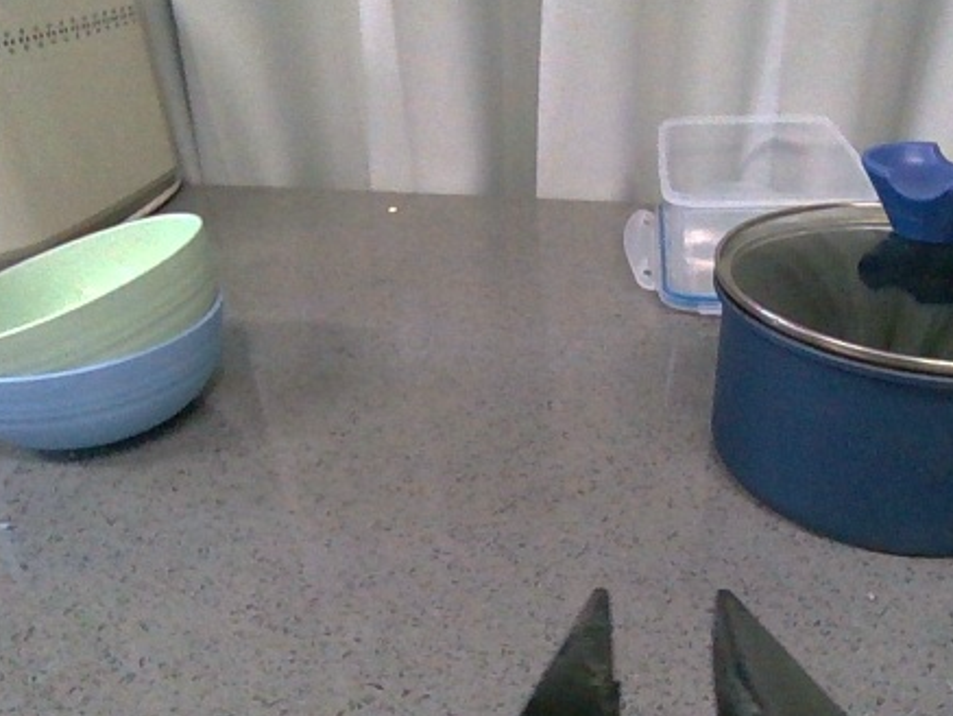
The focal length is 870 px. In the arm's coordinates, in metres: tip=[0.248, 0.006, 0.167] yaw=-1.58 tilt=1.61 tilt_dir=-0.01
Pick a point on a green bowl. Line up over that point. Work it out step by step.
Green bowl: pixel (116, 291)
Going straight down, the gripper lands: below the picture
Gap right in the picture: about -0.197 m
Gap up in the picture: about 0.258 m
Picture right, in the arm's axes = (cos(yaw), sin(yaw)) = (cos(-1.58), sin(-1.58)) = (-0.009, -1.000)
Picture up, in the arm's axes = (-sin(yaw), cos(yaw)) = (1.000, -0.009)
Move = gap right * picture right + gap up * picture up = -0.197 * (-0.009, -1.000) + 0.258 * (1.000, -0.009) = (0.260, 0.195) m
Target = tip + move = (0.248, 0.006) + (0.260, 0.195) = (0.508, 0.201) m
Length of the move = sqrt(0.260^2 + 0.195^2) = 0.325 m
Already lined up (within 0.02 m)? 0.325 >= 0.02, so no
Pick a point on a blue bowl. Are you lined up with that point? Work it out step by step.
Blue bowl: pixel (101, 404)
Going straight down, the gripper lands: below the picture
Gap right in the picture: about -0.216 m
Gap up in the picture: about 0.254 m
Picture right, in the arm's axes = (cos(yaw), sin(yaw)) = (cos(-1.58), sin(-1.58)) = (-0.009, -1.000)
Picture up, in the arm's axes = (-sin(yaw), cos(yaw)) = (1.000, -0.009)
Move = gap right * picture right + gap up * picture up = -0.216 * (-0.009, -1.000) + 0.254 * (1.000, -0.009) = (0.256, 0.214) m
Target = tip + move = (0.248, 0.006) + (0.256, 0.214) = (0.504, 0.220) m
Length of the move = sqrt(0.256^2 + 0.214^2) = 0.334 m
Lined up (within 0.02 m)? 0.334 >= 0.02, so no
